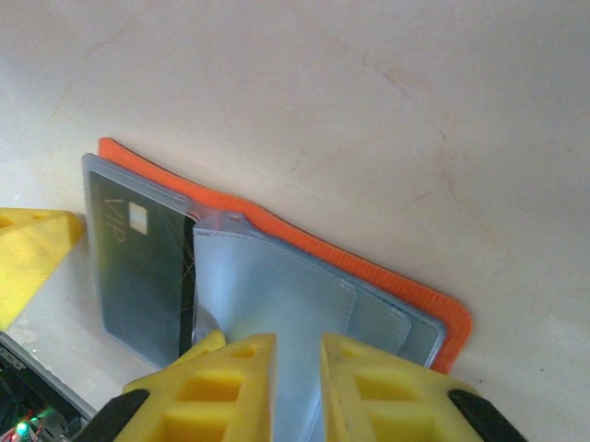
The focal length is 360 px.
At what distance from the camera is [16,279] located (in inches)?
6.39

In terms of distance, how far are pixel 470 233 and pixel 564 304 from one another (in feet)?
0.079

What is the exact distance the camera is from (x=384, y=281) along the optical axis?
9.7 cm

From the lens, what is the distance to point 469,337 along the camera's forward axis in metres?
0.092

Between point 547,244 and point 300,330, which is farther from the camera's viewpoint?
point 300,330

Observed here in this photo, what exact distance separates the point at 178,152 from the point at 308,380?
89 mm

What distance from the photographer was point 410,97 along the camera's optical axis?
8.0 centimetres

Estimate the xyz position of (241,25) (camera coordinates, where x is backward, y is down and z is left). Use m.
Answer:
(-0.095, -0.052, 0.014)

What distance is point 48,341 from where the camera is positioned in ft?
0.895

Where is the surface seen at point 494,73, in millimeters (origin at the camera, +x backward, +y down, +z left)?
(-70, -29, -39)

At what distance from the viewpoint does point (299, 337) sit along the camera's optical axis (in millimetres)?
114

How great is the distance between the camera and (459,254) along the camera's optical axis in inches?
3.38

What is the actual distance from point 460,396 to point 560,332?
0.036 m

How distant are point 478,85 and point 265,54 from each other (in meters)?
0.053

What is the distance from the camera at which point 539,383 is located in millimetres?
87

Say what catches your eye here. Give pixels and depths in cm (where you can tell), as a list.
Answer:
- black VIP card [138,267]: 14.4 cm
- tabletop [415,110]: 8.0 cm
- loose clear pocket leaf [277,295]
- open card holder [369,271]: 9.8 cm

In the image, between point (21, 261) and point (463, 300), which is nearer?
point (463, 300)

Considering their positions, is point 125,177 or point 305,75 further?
point 125,177
